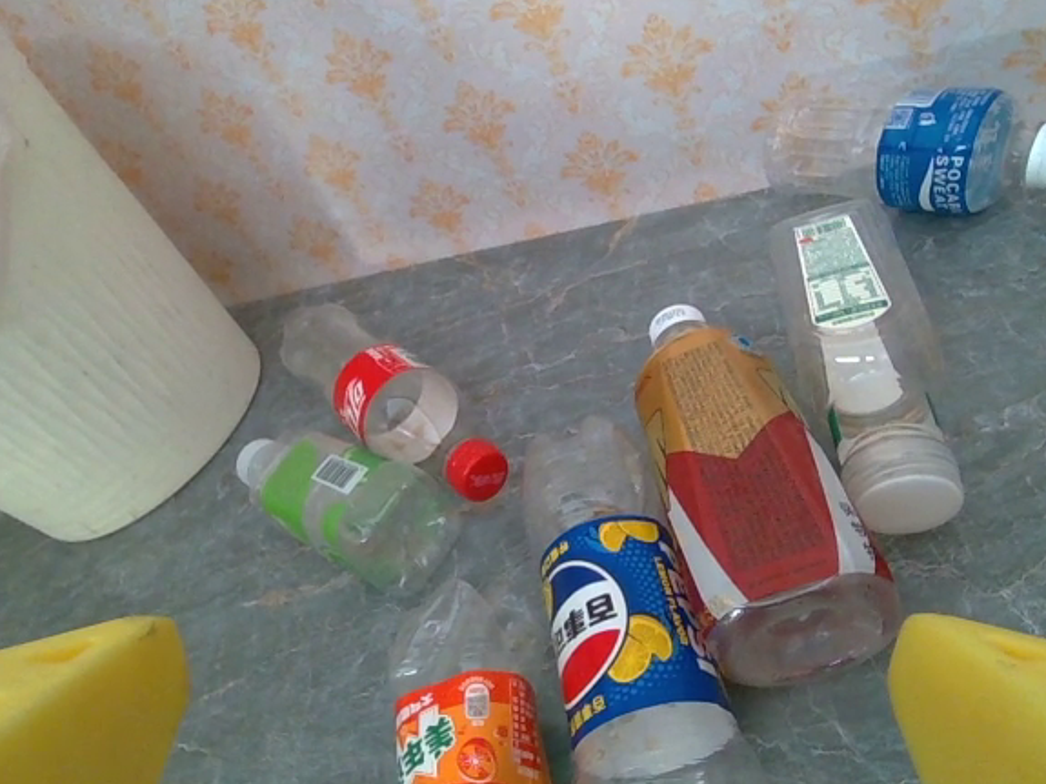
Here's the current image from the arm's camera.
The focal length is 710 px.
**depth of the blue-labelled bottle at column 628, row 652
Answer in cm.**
around 23.9 centimeters

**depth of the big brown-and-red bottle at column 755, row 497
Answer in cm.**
around 25.2 centimeters

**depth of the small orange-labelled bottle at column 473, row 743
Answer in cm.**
around 24.3 centimeters

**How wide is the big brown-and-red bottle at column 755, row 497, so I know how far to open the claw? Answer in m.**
around 0.062 meters

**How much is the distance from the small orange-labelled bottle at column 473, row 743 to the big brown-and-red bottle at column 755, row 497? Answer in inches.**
around 5.1 inches

